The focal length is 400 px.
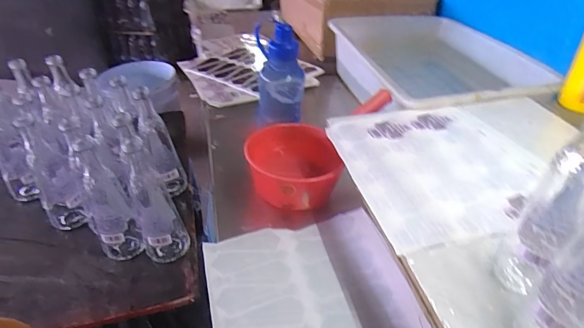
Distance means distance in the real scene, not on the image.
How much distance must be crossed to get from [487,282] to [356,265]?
0.195 meters

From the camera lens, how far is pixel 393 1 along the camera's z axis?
116.6 cm

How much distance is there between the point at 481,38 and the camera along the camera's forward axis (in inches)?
43.84

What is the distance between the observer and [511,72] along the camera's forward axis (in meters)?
1.068

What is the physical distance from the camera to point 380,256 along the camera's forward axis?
56.2 centimetres

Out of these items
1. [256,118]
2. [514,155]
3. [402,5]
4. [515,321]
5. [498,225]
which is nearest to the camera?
[515,321]

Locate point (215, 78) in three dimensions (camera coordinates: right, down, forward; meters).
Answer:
(-0.200, -0.224, 1.040)

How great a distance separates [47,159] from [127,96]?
18.5 centimetres

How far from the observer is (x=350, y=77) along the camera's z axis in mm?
1057

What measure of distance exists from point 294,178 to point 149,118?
0.275 meters

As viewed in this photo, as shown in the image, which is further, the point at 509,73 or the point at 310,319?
the point at 509,73

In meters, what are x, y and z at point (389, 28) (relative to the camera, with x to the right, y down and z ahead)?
(0.284, -0.396, 1.162)

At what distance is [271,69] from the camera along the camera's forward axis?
715 mm

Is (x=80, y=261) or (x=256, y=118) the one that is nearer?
(x=80, y=261)

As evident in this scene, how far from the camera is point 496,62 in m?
1.082

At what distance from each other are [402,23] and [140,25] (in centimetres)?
166.2

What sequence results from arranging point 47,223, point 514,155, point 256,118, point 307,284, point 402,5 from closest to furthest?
point 307,284 → point 514,155 → point 47,223 → point 256,118 → point 402,5

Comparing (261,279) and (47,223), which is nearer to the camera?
(261,279)

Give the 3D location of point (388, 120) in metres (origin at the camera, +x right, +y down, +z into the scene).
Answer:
(0.168, -0.076, 0.696)

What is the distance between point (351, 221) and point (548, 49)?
893mm

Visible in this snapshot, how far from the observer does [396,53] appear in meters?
1.131

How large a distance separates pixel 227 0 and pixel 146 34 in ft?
1.768

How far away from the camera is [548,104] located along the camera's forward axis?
791mm
